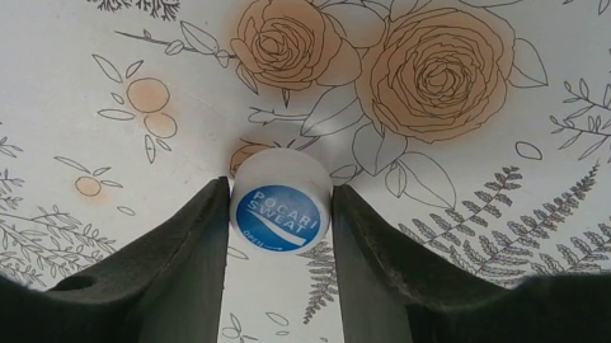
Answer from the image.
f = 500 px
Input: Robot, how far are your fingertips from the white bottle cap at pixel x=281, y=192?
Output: 1.2 cm
